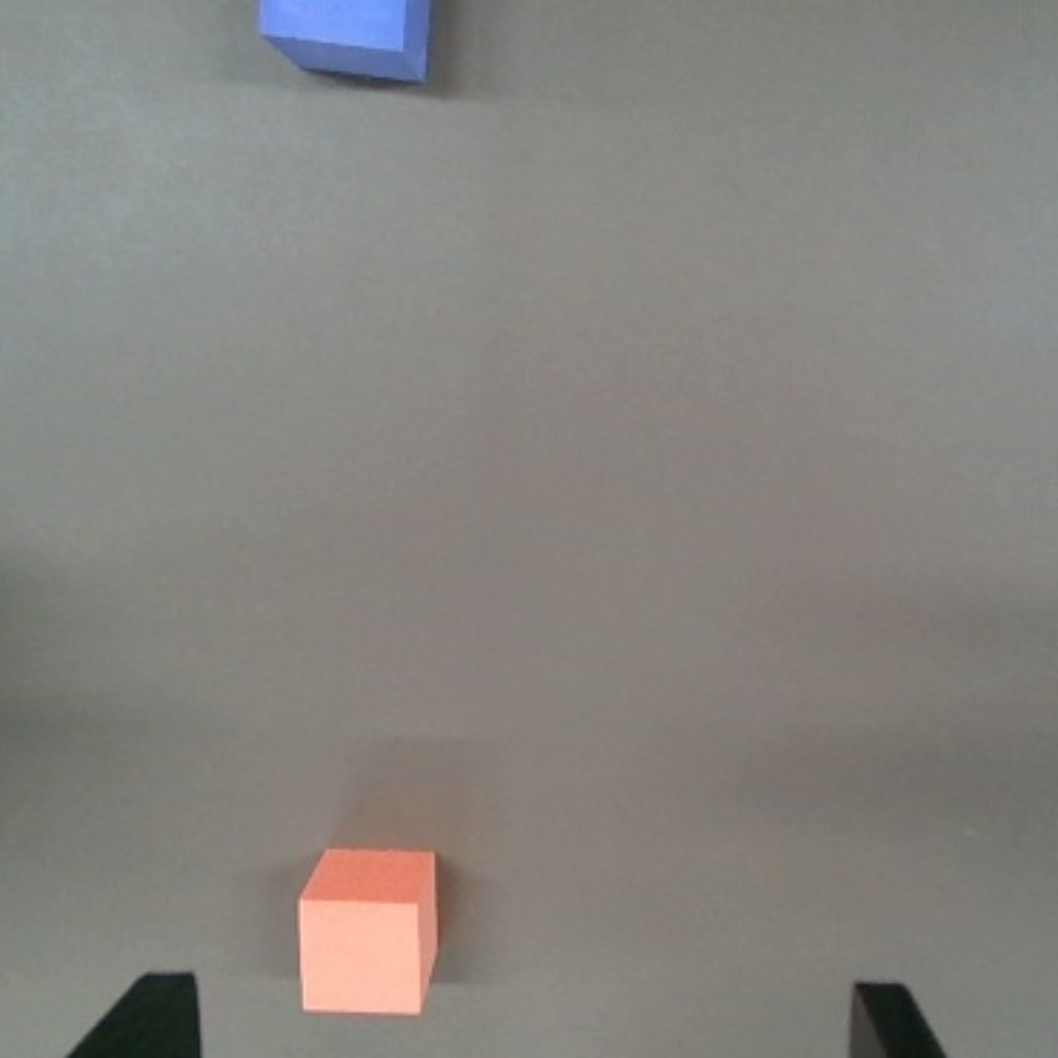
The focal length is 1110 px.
**Question:** Horizontal centring check: should the orange block at [367, 902] move left or right, with the camera held still?
**Answer:** right

**Question:** At a 46 mm opening, is the orange block at [367, 902] narrow enough for the gripper fingers? Answer yes or no.
**Answer:** No.

